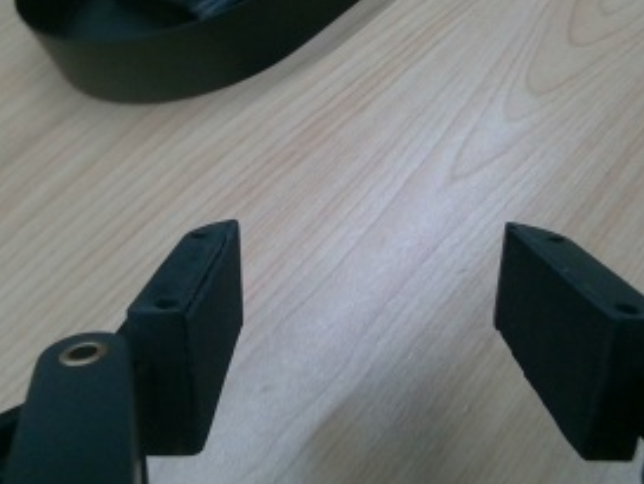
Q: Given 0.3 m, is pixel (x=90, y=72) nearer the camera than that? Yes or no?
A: yes
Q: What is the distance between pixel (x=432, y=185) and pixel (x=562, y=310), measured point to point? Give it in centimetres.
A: 8.7 cm
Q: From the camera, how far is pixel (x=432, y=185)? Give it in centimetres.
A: 16.1 cm
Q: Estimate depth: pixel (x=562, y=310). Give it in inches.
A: 3.1 in
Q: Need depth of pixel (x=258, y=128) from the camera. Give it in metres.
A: 0.192 m
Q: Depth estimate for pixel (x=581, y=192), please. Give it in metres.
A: 0.150 m
